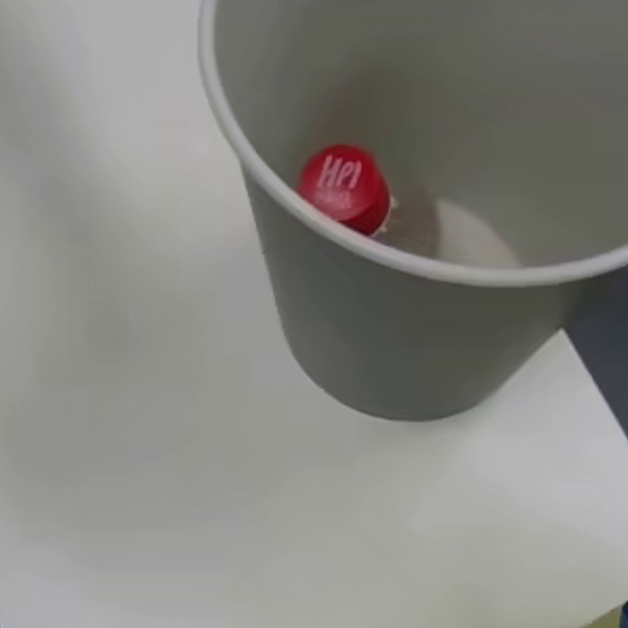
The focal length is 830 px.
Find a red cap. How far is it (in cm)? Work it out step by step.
Pixel: (349, 185)
Opposite edges: (307, 161), (390, 207)
Size in the image = sqrt((390 - 307)^2 + (207 - 161)^2) = 95 px
Actual size ≈ 3.6 cm
Depth = focal length * actual size / size in the image = 830 * 3.6 / 95 = 31.5 cm
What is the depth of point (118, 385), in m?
0.499
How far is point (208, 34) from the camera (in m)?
0.301
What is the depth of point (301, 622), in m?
0.454
